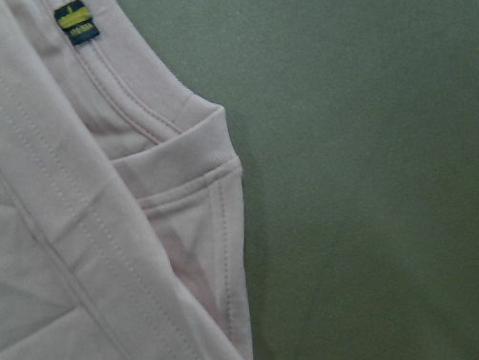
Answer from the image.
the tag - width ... 1.2 centimeters.
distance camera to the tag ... 16.5 centimeters.
